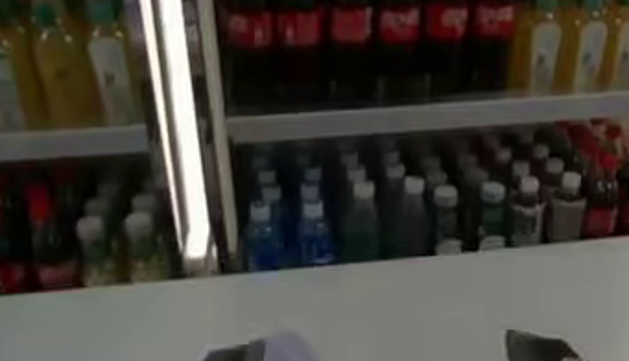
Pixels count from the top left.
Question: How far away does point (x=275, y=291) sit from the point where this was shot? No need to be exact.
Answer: 15 inches

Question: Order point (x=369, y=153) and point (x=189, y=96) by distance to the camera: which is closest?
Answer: point (x=189, y=96)

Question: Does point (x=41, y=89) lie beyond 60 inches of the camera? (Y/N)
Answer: N

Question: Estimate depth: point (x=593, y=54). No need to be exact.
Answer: 36 inches

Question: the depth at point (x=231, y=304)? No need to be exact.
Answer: 14 inches

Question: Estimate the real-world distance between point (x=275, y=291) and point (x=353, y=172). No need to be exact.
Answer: 26 inches

